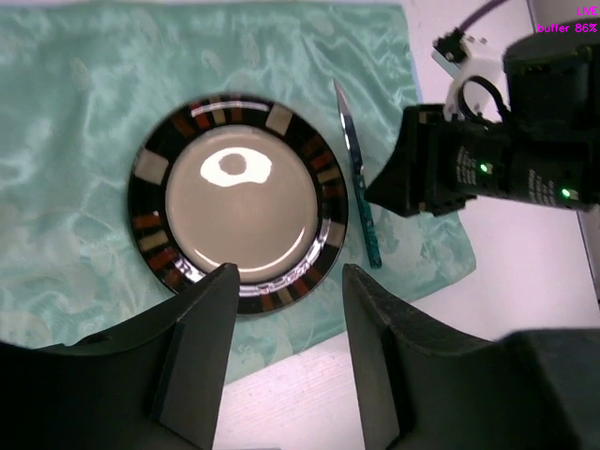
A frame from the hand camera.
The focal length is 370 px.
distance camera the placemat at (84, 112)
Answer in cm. roughly 32.5 cm
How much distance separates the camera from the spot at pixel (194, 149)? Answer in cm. roughly 35.9 cm
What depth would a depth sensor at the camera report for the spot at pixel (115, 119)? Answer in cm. roughly 33.4 cm
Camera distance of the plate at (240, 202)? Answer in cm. roughly 37.7 cm
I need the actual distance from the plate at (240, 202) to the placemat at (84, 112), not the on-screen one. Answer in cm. roughly 16.0 cm
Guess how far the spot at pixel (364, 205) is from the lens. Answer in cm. roughly 44.0 cm
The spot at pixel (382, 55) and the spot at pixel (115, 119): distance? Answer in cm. roughly 33.2 cm
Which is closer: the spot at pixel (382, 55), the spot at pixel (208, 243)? the spot at pixel (208, 243)
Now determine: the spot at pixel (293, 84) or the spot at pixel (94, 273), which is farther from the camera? the spot at pixel (293, 84)
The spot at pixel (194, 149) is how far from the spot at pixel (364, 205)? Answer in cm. roughly 20.3 cm
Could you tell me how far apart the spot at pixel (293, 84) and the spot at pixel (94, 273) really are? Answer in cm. roughly 28.3 cm
